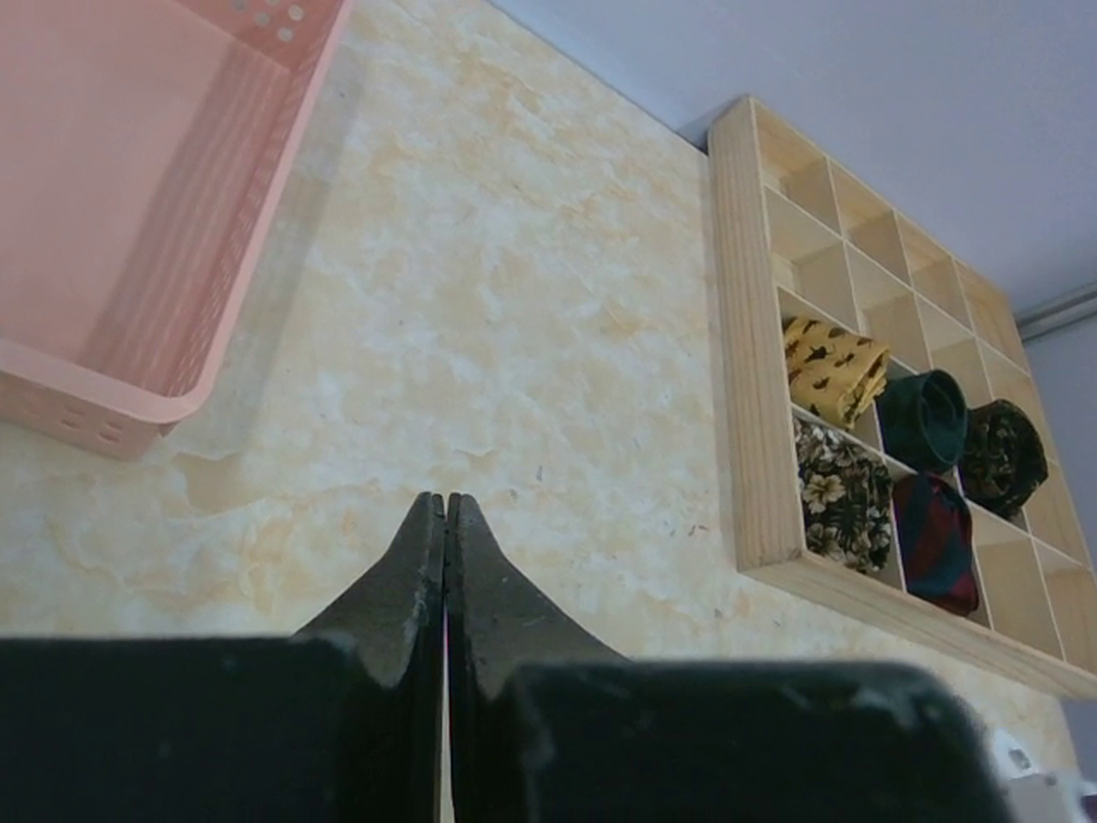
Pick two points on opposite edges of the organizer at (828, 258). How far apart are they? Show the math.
Physical size: about 48.5 cm
Opposite edges: (771, 113), (943, 651)
Size in pixels = sqrt((943 - 771)^2 + (651 - 113)^2) = 565 px
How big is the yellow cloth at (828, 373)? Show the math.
Physical size: about 7.1 cm
Opposite edges: (786, 358), (879, 392)
Size in pixels = sqrt((879 - 786)^2 + (392 - 358)^2) = 99 px
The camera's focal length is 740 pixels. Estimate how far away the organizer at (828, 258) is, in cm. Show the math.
Distance = focal length * physical size / size in pixels = 740 * 48.5 / 565 = 63.5 cm
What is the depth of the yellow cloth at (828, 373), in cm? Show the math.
Distance = focal length * physical size / size in pixels = 740 * 7.1 / 99 = 53.1 cm
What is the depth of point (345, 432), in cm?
37.5
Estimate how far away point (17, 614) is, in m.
0.272
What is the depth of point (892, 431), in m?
0.585
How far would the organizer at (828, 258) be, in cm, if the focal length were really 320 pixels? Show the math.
Distance = focal length * physical size / size in pixels = 320 * 48.5 / 565 = 27.5 cm
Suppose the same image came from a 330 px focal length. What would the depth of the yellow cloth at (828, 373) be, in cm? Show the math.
Distance = focal length * physical size / size in pixels = 330 * 7.1 / 99 = 23.7 cm
